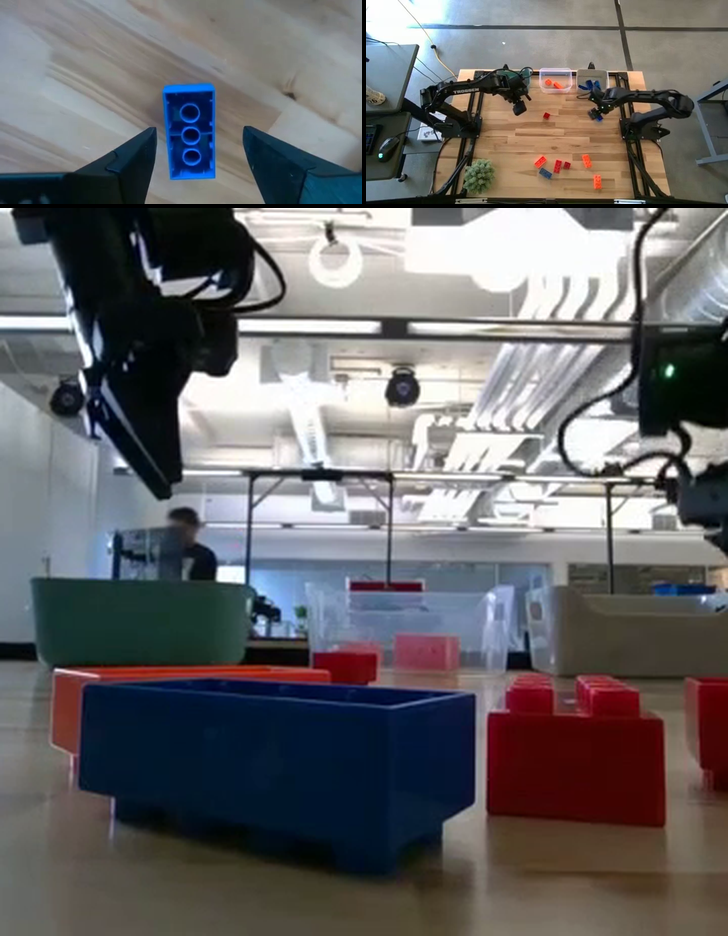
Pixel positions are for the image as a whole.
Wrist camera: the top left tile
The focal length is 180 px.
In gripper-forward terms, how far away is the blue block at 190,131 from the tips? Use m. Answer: 0.015 metres
